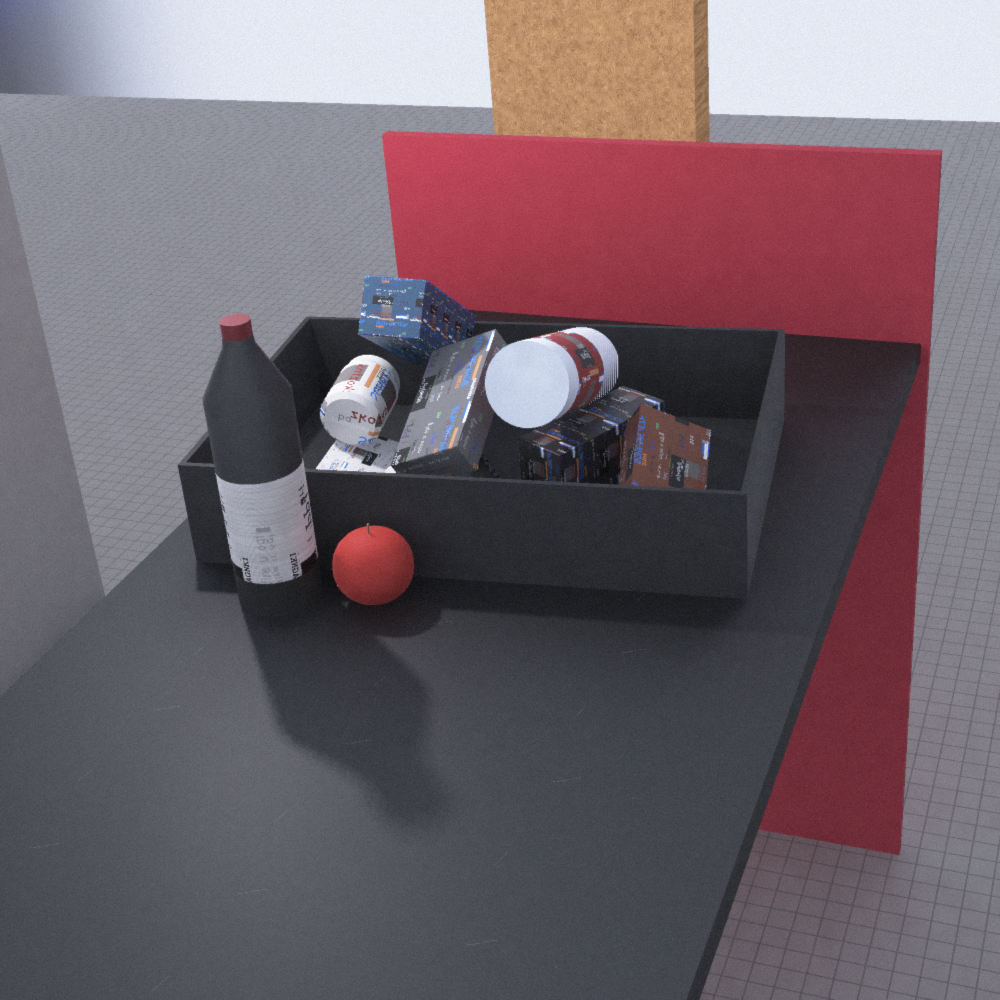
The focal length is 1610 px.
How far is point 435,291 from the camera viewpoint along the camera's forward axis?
1.794 metres

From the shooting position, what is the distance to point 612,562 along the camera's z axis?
5.347 feet

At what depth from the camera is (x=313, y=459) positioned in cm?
194.6

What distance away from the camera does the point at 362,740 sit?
145.8 centimetres

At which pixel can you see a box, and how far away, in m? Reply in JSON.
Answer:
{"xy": [411, 317], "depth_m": 1.759}

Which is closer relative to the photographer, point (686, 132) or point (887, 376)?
point (887, 376)

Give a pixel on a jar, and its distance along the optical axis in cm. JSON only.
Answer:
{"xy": [360, 400], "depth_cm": 179.6}

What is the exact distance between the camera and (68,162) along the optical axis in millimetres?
6244

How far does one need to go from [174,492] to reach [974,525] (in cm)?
181.2

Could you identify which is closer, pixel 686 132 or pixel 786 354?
pixel 786 354

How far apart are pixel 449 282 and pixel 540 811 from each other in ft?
3.706

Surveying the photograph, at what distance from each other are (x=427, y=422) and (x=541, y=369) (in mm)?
173

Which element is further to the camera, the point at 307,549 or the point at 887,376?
the point at 887,376

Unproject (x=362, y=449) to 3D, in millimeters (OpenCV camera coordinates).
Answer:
(-157, -58, 1840)

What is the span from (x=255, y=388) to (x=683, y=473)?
45.9 centimetres

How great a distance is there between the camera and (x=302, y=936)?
1.247 m

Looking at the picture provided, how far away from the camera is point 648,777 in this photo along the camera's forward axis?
138.2cm

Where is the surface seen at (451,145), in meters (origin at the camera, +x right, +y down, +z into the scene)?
(-0.067, -0.488, 2.213)

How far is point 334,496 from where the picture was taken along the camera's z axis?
1.673m
